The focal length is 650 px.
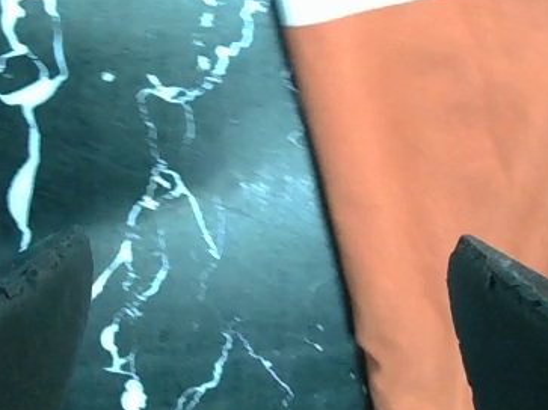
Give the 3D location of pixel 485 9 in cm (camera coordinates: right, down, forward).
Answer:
(8.1, -7.5, 24.5)

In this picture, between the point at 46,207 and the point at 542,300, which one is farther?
the point at 46,207

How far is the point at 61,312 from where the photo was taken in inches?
5.11

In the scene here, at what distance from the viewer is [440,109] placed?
24.9cm

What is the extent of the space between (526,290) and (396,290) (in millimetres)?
149

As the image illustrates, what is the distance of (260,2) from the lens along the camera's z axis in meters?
0.219

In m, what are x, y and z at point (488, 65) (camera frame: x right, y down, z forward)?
(0.084, -0.055, 0.251)

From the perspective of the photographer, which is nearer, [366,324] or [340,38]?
[340,38]

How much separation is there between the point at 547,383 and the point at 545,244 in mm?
194

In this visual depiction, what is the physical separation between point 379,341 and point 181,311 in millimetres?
78

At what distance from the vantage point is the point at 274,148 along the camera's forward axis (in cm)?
23.5

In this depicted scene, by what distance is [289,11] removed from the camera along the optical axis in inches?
8.75

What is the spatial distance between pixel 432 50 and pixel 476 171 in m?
0.051

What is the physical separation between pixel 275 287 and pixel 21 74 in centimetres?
11.7

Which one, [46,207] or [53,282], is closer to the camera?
[53,282]

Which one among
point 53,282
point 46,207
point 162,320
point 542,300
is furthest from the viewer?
point 162,320

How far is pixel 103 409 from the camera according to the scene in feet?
0.794

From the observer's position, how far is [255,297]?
249 mm

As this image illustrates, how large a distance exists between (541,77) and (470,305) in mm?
159

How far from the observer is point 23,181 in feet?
0.695

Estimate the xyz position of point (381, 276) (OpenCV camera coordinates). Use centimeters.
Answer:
(4.1, 2.7, 25.3)

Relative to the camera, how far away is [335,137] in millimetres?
238

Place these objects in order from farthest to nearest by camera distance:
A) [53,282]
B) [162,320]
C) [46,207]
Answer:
1. [162,320]
2. [46,207]
3. [53,282]
